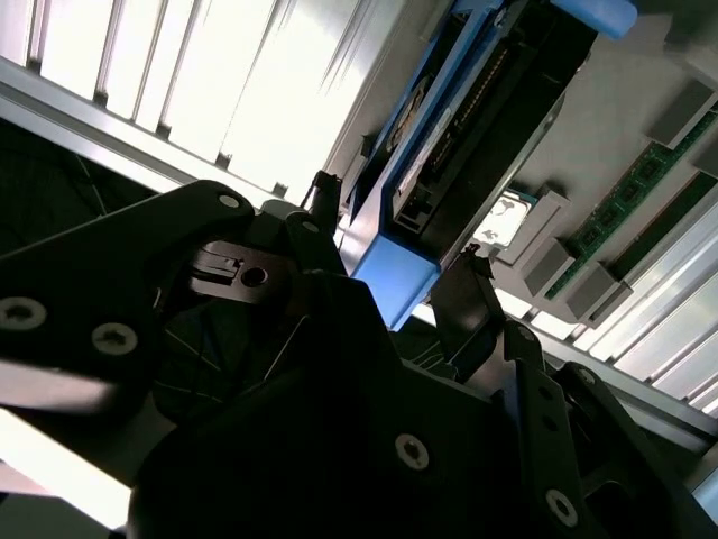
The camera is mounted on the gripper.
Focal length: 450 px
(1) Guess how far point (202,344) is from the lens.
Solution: 136.2 centimetres
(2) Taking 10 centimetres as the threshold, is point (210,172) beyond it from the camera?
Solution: Yep
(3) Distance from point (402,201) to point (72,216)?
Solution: 133.3 centimetres
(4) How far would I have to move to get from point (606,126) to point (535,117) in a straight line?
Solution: 17.5 centimetres
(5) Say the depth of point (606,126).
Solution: 24.8 centimetres
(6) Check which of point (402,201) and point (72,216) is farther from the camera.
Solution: Point (72,216)
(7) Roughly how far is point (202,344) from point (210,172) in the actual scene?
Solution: 118.4 centimetres
